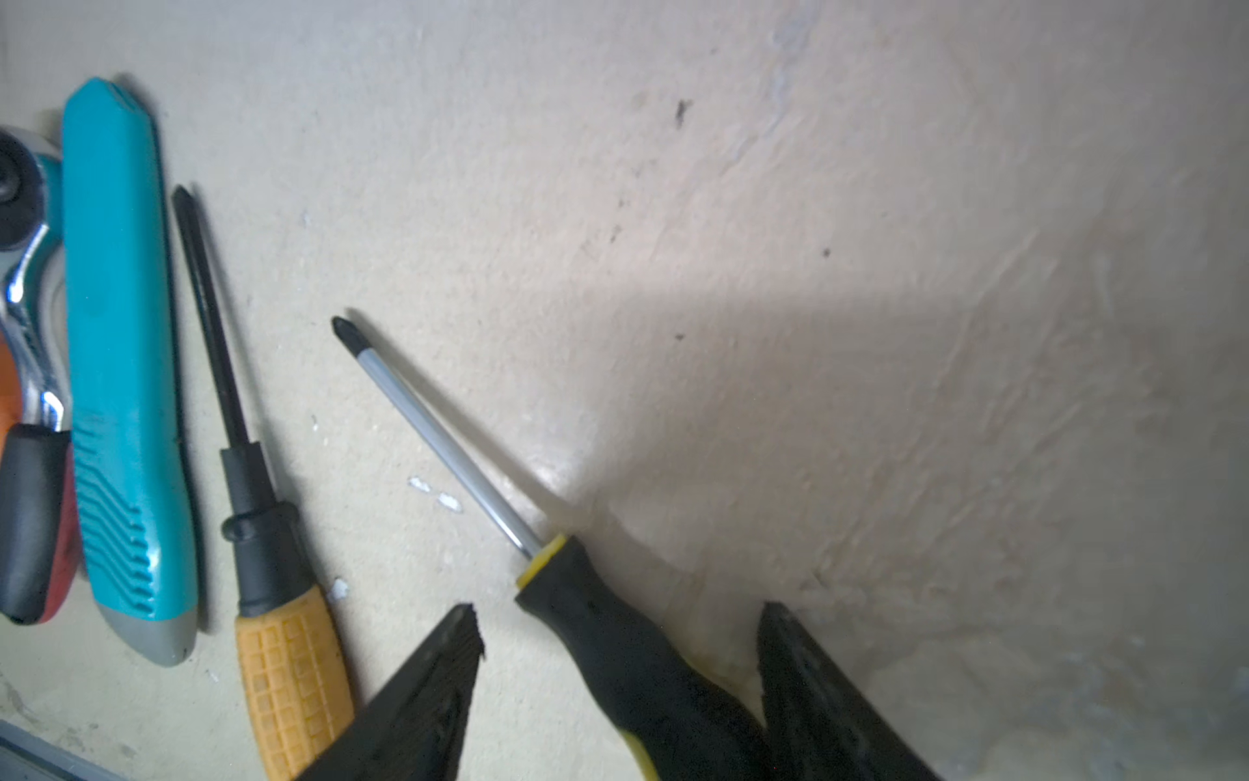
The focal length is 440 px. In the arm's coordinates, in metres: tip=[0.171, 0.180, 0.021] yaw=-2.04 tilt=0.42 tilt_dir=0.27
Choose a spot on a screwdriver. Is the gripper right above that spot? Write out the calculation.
Screwdriver: at (691, 733)
Going straight down, the gripper lands at: (612, 637)
Offset right in the image ≈ 0.018 m
Offset up in the image ≈ -0.012 m
Image right, in the arm's axes = (cos(yaw), sin(yaw)) = (cos(-2.04), sin(-2.04)) = (-0.452, -0.892)
Image up, in the arm's axes = (-sin(yaw), cos(yaw)) = (0.892, -0.452)
Move = offset right × image right + offset up × image up = 0.018 × (-0.452, -0.892) + (-0.012) × (0.892, -0.452) = (-0.019, -0.011) m
New position = tip + move = (0.171, 0.180) + (-0.019, -0.011) = (0.152, 0.169) m
Distance to move = √((-0.019)² + (-0.011)²) = 0.022 m
Lined up (within 0.02 m)? 0.022 ≥ 0.02, so no
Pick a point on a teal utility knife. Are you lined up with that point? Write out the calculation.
Teal utility knife: at (127, 457)
Going straight down, the gripper lands at: (612, 637)
Offset right in the image ≈ -0.143 m
Offset up in the image ≈ 0.025 m
Image right, in the arm's axes = (cos(yaw), sin(yaw)) = (cos(-2.04), sin(-2.04)) = (-0.452, -0.892)
Image up, in the arm's axes = (-sin(yaw), cos(yaw)) = (0.892, -0.452)
Move = offset right × image right + offset up × image up = -0.143 × (-0.452, -0.892) + 0.025 × (0.892, -0.452) = (0.087, 0.116) m
New position = tip + move = (0.171, 0.180) + (0.087, 0.116) = (0.258, 0.296) m
Distance to move = √(0.087² + 0.116²) = 0.145 m
Lined up (within 0.02 m)? 0.145 ≥ 0.02, so no
